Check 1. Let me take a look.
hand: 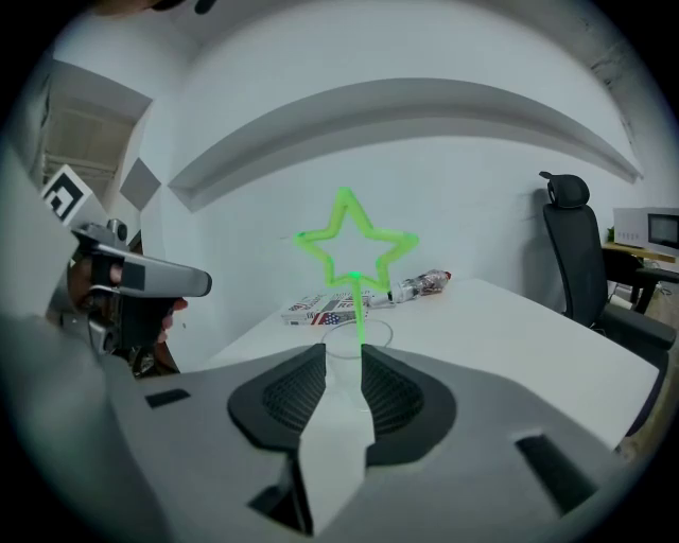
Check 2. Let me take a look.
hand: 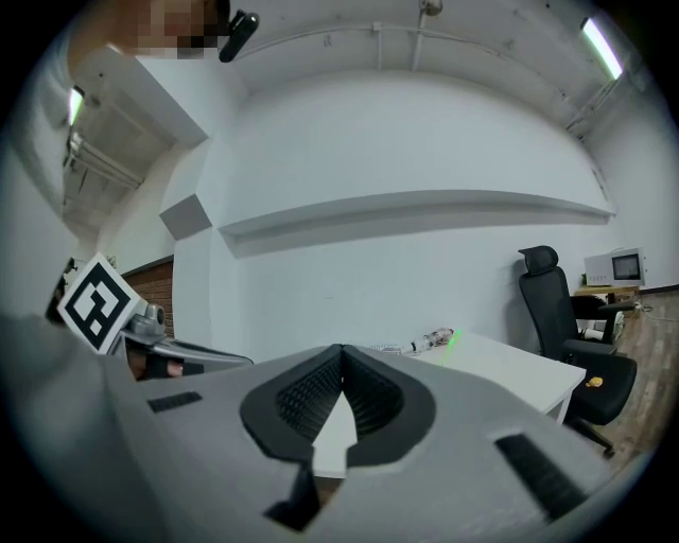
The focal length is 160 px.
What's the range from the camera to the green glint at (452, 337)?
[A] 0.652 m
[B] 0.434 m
A
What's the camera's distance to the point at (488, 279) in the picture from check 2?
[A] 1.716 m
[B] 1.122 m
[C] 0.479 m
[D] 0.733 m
D
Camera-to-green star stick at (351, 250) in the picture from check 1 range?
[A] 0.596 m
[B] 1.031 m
A
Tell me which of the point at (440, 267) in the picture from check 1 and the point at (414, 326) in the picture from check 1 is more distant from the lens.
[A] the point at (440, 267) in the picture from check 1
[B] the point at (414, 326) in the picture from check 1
A
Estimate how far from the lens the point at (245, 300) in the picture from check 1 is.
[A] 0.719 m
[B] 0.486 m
A
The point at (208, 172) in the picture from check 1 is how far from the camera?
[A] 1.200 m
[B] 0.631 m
B
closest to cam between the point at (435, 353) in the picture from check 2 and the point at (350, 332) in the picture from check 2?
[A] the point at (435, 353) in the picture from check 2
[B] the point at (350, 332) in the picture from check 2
A
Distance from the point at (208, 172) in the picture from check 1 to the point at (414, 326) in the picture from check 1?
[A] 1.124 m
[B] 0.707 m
A
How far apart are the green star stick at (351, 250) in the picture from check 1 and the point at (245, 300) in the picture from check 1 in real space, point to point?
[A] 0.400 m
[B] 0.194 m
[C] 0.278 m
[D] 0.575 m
D
